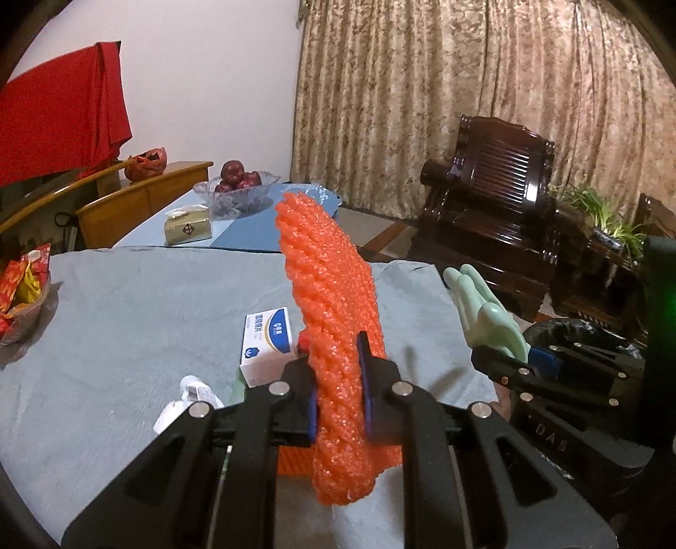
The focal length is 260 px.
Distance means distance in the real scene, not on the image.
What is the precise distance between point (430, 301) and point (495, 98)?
184.6cm

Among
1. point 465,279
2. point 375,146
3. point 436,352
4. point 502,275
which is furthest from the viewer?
point 375,146

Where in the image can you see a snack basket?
[21, 296]

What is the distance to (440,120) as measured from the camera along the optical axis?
1.599 metres

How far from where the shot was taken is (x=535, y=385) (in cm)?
9.9

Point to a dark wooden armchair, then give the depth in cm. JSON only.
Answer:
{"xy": [494, 203], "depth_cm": 145.4}

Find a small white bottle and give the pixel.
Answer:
(190, 401)

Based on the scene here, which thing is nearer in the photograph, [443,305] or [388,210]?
[443,305]

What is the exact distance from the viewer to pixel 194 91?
4.019 feet

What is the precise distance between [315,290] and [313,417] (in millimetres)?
49

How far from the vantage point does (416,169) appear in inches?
75.95

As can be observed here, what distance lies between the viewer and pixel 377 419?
68 millimetres

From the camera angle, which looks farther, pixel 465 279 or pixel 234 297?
pixel 234 297

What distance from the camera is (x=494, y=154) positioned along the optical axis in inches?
54.46

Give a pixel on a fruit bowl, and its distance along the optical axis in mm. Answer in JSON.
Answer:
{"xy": [238, 194], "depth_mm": 631}

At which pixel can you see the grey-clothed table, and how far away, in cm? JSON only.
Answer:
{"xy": [127, 321], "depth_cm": 31.0}

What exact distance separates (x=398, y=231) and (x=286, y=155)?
1354 mm

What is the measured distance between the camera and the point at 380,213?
2254mm

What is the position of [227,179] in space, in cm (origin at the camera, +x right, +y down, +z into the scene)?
(-32.8, -28.7, 66.7)

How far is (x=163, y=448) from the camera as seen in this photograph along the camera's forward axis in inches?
1.75

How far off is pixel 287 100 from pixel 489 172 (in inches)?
74.16

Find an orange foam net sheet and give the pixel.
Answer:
[334,321]

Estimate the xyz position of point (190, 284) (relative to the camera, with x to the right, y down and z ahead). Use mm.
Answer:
(-263, 11, 404)
